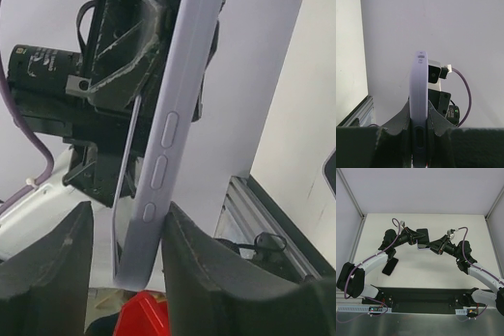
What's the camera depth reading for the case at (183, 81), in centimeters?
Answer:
11.2cm
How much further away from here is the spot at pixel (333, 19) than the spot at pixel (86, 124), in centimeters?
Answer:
25.7cm
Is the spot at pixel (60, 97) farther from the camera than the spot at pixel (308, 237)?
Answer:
no
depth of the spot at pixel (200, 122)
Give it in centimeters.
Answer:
79.9cm
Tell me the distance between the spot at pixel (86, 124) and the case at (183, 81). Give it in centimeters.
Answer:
20.4cm
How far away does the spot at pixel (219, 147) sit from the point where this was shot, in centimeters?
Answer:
82.6cm
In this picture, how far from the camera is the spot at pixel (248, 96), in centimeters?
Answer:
79.1cm
